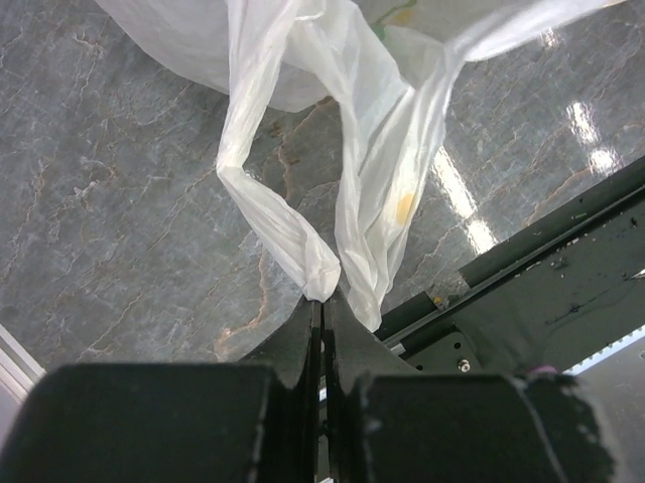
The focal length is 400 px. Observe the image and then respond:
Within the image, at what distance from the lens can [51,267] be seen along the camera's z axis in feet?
1.05

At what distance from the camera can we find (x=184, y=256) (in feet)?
1.08

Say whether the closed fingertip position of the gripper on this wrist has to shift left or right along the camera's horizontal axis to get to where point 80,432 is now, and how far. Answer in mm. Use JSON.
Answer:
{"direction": "left", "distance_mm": 18}

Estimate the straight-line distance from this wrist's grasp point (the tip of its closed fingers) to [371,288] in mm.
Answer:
20

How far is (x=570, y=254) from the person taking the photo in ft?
1.17

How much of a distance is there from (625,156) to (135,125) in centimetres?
40.9

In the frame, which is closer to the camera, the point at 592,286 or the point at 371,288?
the point at 371,288

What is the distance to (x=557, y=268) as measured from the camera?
0.36 metres

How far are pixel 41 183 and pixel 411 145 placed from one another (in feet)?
0.98

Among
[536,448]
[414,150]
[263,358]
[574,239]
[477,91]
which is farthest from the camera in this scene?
[574,239]

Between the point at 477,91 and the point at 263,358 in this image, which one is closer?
the point at 263,358

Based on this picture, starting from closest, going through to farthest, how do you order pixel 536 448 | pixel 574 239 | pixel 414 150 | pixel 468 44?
pixel 536 448
pixel 468 44
pixel 414 150
pixel 574 239

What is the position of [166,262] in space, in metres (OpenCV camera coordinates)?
(-0.134, 0.016, 0.328)

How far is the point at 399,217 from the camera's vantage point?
157mm

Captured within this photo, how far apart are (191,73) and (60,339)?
24.9 centimetres

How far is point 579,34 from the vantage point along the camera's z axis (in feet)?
1.03

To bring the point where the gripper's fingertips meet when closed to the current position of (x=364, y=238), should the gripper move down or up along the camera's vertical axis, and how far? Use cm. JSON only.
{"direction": "up", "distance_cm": 2.0}

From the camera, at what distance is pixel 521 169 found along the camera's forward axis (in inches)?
13.18

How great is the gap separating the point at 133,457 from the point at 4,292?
0.39 meters

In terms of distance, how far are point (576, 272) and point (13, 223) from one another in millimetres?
483

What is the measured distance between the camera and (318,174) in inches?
12.67

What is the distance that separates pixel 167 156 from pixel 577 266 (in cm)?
36.9

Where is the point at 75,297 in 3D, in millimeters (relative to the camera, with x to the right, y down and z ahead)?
(-213, 46, 329)

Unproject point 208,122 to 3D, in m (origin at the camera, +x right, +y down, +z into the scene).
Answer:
(-0.093, -0.094, 0.306)

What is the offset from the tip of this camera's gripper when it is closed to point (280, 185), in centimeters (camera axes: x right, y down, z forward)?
(-3.7, -6.5, 17.2)

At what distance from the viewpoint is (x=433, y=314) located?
37.1 centimetres

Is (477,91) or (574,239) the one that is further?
(574,239)
